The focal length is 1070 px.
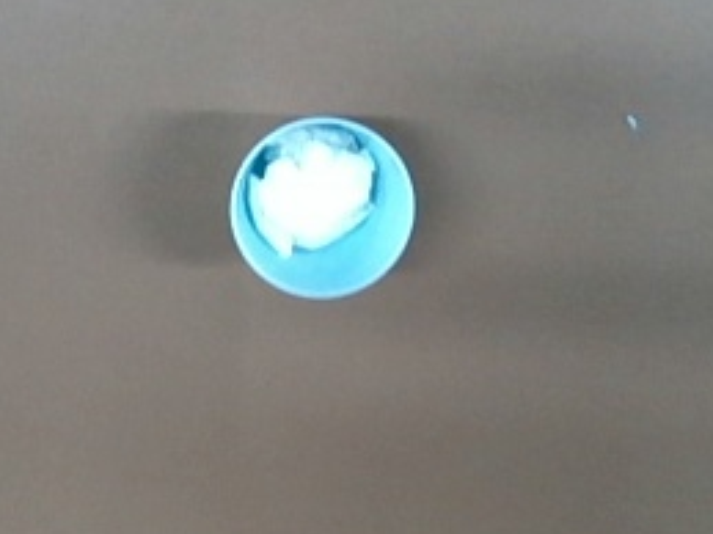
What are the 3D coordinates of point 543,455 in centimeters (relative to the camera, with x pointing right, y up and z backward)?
(9.7, -10.0, -58.3)

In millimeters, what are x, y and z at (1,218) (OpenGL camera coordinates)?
(-179, 24, -521)

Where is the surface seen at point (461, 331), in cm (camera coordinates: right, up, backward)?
(5.2, -3.3, -56.1)

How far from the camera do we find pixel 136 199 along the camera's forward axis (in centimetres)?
52.6

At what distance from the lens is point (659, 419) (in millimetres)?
584

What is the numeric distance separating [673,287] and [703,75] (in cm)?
10.6

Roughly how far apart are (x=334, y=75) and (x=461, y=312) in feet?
0.45

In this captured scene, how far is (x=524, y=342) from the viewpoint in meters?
0.57

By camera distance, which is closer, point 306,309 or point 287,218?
point 287,218

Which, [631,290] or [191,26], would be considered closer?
[191,26]

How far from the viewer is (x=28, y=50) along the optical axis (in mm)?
502

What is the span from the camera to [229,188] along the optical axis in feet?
1.74

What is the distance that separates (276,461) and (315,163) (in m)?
0.17

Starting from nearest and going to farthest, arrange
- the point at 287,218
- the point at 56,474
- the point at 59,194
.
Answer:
1. the point at 287,218
2. the point at 59,194
3. the point at 56,474

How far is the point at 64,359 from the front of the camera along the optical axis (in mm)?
544

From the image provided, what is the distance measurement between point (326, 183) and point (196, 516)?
20.7cm

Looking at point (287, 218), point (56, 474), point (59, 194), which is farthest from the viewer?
point (56, 474)

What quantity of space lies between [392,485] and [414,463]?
0.02 m

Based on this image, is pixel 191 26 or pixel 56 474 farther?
pixel 56 474

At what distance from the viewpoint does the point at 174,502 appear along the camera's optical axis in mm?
571

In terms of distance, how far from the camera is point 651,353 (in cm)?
57.4

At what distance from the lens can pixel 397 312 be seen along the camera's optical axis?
1.820 feet

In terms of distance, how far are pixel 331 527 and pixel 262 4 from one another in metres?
0.28
